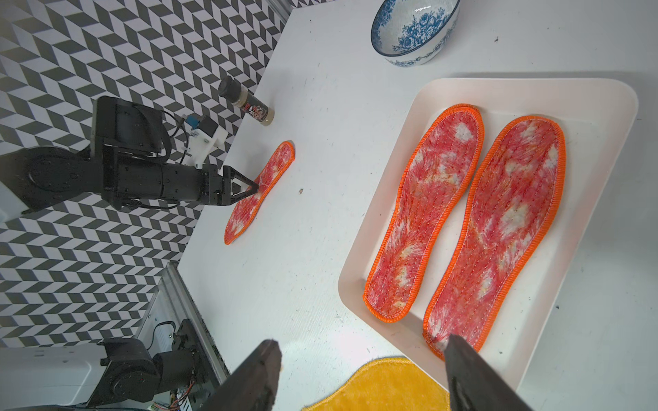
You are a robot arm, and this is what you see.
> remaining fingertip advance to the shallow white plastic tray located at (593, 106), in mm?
158 mm
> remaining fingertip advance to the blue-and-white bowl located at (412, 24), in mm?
362 mm
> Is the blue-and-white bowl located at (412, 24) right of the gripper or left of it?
right
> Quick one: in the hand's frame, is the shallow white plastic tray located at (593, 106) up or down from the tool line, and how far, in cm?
up: 7.8 cm
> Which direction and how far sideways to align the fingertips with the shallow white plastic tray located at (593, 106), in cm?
right: 21.4 cm
